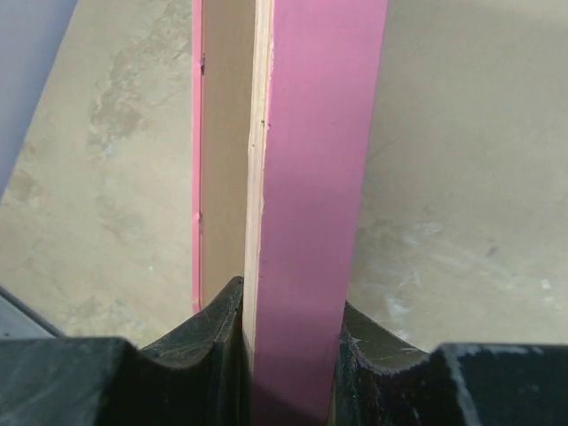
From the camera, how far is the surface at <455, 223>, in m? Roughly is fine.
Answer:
0.38 m.
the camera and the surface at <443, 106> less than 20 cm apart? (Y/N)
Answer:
N.
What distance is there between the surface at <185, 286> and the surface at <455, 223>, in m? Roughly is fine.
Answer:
0.31 m.
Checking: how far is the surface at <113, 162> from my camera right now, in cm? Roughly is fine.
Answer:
52 cm.
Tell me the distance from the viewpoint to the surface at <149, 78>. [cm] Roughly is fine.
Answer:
51 cm.
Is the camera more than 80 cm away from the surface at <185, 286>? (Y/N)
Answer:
N.
